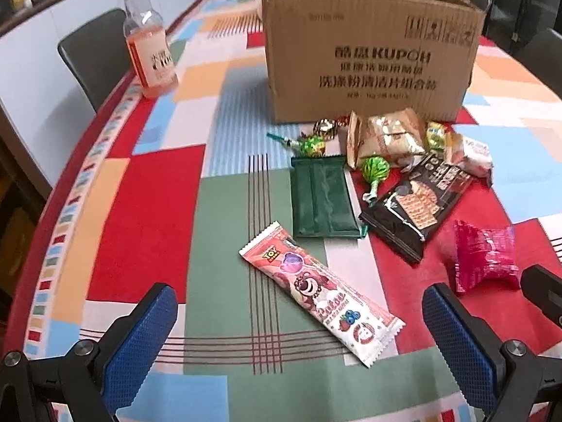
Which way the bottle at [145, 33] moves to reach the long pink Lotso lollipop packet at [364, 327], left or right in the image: right.
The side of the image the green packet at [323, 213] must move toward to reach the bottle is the left.
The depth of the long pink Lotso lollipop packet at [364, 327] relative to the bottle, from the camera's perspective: closer.
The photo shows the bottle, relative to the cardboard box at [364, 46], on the left.
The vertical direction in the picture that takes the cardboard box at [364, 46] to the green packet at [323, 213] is down.
